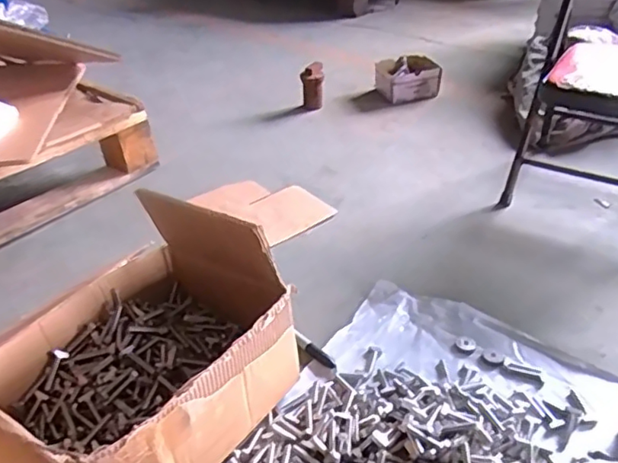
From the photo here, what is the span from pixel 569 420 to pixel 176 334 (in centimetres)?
55.3

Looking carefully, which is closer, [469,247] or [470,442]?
[470,442]

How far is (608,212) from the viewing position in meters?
1.21

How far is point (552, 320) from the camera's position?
95.3 cm

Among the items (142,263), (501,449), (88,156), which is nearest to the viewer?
(501,449)

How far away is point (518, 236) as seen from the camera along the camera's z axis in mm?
1170

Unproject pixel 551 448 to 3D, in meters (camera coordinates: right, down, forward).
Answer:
(0.319, 0.286, 0.761)

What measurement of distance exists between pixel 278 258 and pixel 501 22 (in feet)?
5.69

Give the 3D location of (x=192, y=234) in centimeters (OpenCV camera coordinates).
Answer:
(-16.0, 0.4, 79.3)

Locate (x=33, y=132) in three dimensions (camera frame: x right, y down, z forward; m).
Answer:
(-0.576, -0.208, 1.205)

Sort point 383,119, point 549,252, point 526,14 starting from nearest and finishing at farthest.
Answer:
point 549,252, point 383,119, point 526,14

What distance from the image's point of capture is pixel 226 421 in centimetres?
71.4

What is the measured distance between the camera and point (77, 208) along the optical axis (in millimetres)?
1320

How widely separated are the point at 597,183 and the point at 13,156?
1.23 meters

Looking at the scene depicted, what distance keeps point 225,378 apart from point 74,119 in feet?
2.90

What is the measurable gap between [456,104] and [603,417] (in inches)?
44.03

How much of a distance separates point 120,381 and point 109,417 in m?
0.05

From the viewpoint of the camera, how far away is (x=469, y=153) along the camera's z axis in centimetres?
147.0

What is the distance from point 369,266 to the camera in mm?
1109

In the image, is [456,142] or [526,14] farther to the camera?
[526,14]

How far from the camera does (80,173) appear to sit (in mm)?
1493

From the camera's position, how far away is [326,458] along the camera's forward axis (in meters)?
0.73

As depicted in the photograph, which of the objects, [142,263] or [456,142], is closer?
[142,263]
